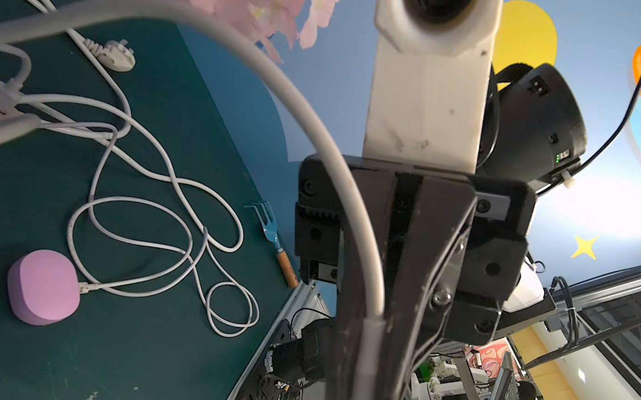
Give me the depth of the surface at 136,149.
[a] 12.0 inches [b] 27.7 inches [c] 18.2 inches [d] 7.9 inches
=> c
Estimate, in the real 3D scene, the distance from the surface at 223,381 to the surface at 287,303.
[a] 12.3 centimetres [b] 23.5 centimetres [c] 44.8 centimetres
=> b
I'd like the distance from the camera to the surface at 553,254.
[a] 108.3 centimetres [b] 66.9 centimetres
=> b
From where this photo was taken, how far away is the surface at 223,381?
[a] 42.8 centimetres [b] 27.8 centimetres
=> a
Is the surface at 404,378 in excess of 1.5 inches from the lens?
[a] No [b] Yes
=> b
